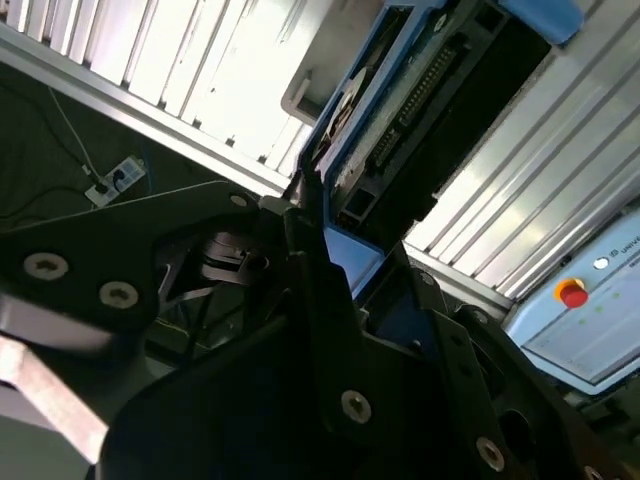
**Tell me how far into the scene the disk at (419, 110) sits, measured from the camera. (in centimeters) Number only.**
10.3

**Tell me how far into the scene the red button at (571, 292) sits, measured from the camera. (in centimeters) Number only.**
48.5

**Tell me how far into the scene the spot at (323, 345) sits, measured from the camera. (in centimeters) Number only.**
7.2

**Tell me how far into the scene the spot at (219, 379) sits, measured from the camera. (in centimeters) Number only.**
6.5

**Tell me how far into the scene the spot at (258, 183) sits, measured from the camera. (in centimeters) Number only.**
46.3

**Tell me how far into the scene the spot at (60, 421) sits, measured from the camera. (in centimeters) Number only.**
6.0

